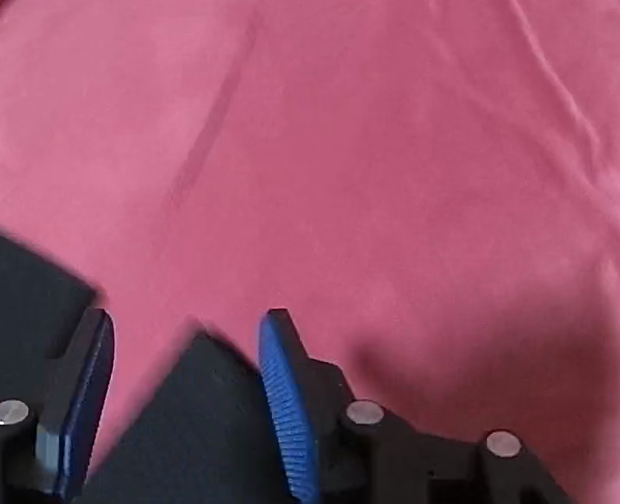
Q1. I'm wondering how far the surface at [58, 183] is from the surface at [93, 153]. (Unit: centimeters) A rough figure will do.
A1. ~4 centimeters

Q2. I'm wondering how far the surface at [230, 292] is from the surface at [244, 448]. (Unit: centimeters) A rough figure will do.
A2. ~7 centimeters

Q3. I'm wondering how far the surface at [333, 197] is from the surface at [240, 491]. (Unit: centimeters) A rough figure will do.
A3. ~13 centimeters

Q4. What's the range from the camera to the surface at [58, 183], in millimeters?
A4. ~315 millimeters

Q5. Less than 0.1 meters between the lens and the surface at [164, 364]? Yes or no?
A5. no

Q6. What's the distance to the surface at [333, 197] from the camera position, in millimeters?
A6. ~219 millimeters

